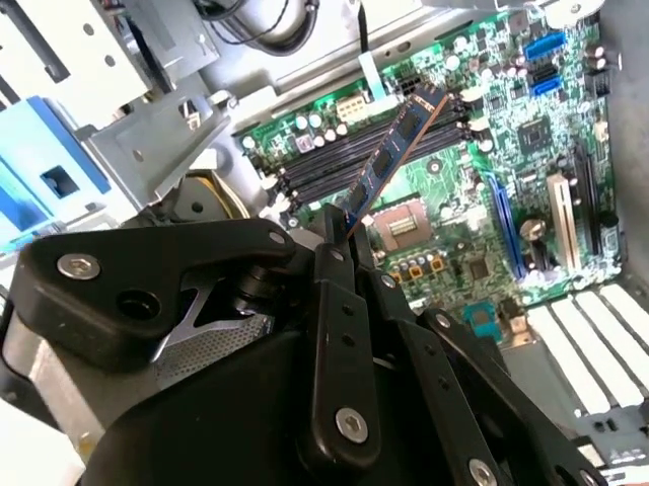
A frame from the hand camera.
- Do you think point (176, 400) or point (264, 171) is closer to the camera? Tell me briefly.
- The nearer to the camera, of point (176, 400) and point (264, 171), is point (176, 400).
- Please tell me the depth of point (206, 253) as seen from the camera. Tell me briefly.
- Point (206, 253) lies at roughly 91mm from the camera.
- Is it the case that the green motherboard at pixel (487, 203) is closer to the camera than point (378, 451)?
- No
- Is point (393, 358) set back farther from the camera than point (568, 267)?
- No
